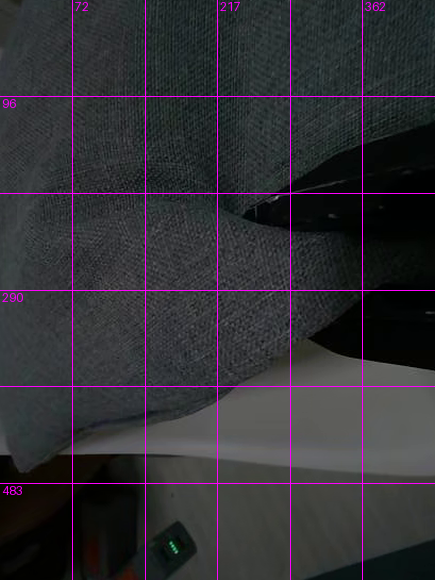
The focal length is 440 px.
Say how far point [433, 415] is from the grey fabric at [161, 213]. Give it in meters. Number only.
0.329
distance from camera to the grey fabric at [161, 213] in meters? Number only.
0.098
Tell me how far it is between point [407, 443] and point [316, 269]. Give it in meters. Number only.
0.334
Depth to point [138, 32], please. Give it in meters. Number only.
0.117
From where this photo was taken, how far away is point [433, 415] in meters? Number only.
0.347
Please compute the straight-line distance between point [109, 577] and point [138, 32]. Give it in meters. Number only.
1.102
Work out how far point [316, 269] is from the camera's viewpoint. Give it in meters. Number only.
0.073
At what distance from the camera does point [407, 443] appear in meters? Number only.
0.352
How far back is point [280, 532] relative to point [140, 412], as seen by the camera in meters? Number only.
0.753
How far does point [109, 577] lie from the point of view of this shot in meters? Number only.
0.943
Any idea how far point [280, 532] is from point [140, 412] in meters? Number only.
0.892
